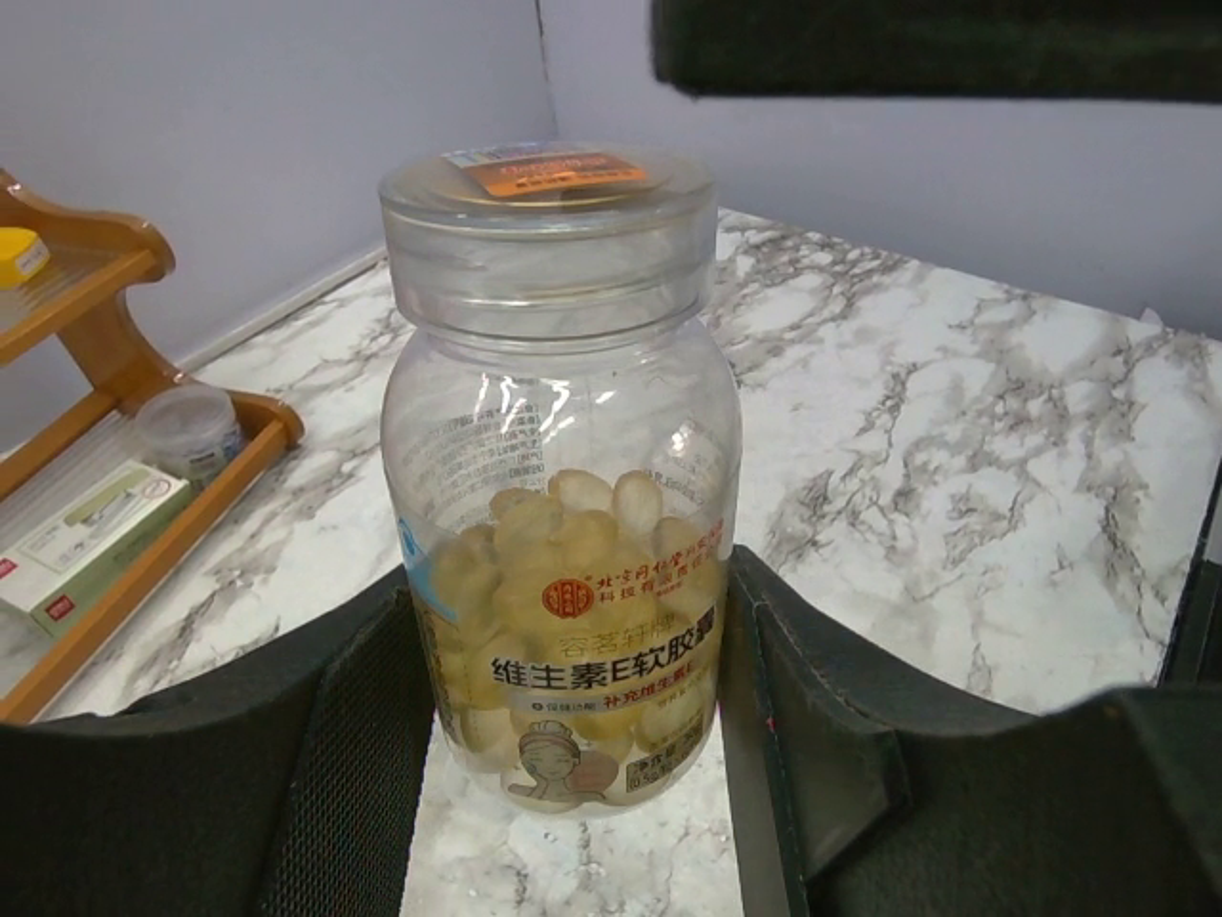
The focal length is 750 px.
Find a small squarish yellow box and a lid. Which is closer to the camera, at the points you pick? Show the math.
Small squarish yellow box: at (23, 253), depth: about 43.7 cm
Lid: at (527, 239), depth: about 7.2 cm
Comparison: 7.2 < 43.7
Answer: lid
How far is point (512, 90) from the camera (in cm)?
85.1
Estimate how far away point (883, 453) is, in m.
0.512
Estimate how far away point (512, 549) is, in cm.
9.1
